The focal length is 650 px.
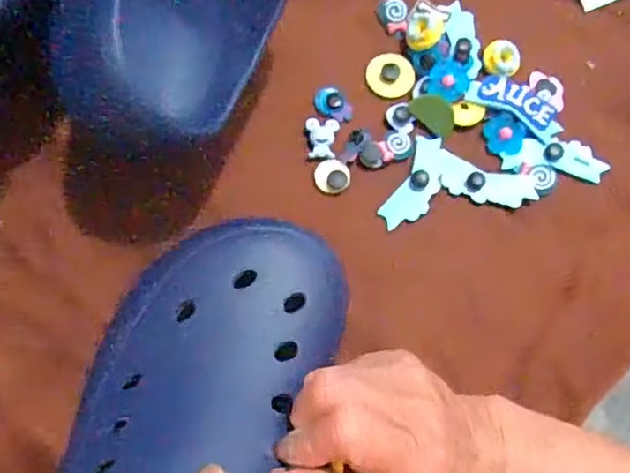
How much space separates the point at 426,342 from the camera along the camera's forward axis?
36.2cm

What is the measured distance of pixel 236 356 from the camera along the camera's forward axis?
0.296 meters

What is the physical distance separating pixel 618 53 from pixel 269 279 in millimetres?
284

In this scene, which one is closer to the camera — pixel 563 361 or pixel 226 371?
pixel 226 371

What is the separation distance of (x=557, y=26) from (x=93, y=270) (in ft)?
1.079

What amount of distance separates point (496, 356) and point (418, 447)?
4.95 inches

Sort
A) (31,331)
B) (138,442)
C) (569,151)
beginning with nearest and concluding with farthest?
1. (138,442)
2. (31,331)
3. (569,151)

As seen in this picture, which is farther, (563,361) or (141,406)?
(563,361)

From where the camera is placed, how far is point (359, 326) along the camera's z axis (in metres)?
0.361

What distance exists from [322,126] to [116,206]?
129mm

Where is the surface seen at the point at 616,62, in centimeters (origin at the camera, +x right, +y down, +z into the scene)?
(19.6, -11.3, 42.3)

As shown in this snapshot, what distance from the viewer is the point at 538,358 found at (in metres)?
0.360

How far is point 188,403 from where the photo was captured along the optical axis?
0.942 feet

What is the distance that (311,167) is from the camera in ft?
1.279

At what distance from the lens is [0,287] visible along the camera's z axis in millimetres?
363

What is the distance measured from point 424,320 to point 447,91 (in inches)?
5.49

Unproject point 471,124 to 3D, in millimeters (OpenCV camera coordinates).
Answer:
(95, -68, 397)

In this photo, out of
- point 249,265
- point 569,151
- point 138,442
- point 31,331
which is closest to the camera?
point 138,442

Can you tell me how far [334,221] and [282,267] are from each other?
0.246 feet

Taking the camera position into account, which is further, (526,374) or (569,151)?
(569,151)

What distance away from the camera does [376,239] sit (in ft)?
1.240

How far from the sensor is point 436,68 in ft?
1.303

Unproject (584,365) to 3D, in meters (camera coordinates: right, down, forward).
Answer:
(0.148, 0.071, 0.358)
